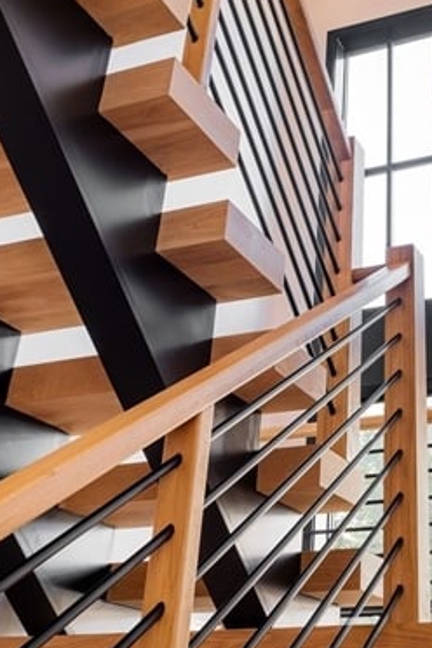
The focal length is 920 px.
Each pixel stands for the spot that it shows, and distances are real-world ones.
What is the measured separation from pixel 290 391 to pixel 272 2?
127cm

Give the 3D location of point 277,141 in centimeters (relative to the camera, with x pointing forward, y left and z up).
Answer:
(282, -19, 57)

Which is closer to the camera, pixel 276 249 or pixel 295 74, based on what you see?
pixel 276 249

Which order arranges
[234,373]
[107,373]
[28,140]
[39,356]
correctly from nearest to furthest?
[234,373] < [28,140] < [107,373] < [39,356]

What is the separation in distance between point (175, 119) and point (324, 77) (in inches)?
54.8

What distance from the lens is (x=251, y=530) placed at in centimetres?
236

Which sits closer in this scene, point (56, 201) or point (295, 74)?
point (56, 201)

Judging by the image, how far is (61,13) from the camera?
1833mm

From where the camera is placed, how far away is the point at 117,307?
6.36ft

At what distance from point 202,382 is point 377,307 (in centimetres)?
399

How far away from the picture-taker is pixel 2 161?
2025 mm

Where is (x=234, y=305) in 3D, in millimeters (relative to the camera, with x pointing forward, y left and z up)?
(2627, -53, 54)

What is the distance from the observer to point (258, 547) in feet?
7.63

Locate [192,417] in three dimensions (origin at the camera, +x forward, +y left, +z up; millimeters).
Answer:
(1306, 31, -126)

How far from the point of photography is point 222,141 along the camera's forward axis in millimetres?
2010

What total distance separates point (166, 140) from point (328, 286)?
4.25 ft

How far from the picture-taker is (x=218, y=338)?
2293 millimetres

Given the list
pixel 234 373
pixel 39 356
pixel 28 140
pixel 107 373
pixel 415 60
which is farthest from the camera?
pixel 415 60

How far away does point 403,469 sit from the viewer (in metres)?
2.08

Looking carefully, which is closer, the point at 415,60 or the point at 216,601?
the point at 216,601

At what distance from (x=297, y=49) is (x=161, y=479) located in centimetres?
203

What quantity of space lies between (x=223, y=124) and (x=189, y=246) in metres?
0.29

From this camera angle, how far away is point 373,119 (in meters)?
6.26
